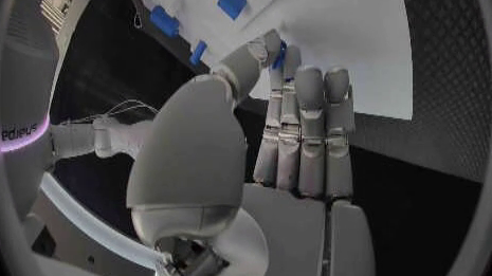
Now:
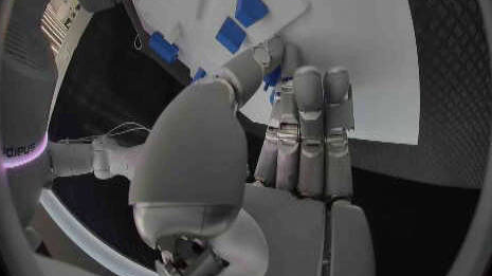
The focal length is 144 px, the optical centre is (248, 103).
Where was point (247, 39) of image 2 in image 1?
[247, 6]
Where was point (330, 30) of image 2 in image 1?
out of view
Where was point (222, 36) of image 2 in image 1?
[223, 2]
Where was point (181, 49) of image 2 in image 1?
[182, 22]
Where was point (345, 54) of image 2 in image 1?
[340, 21]
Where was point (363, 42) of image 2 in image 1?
[356, 9]
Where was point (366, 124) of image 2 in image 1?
[362, 95]
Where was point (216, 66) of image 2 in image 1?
[217, 37]
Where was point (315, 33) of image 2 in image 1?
out of view
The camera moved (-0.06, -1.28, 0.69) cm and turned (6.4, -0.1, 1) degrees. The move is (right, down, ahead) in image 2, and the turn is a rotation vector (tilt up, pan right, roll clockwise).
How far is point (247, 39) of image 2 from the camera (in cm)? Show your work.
Same point in image 1: (247, 6)
Lens distortion: too large to triangulate
Depth ≈ 12.5 cm
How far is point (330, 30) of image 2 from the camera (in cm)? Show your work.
Same point in image 1: out of view, so can't triangulate
Depth ≈ 8.1 cm
